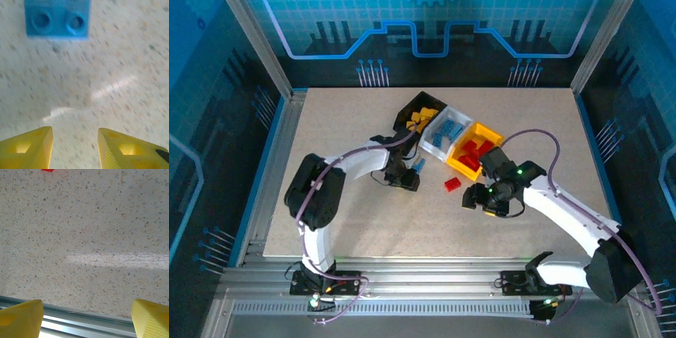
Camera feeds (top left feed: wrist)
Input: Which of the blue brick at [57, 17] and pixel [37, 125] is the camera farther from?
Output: Pixel [37, 125].
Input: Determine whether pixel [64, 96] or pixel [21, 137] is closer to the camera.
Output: Pixel [21, 137].
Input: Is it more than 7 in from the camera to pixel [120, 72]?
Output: No.
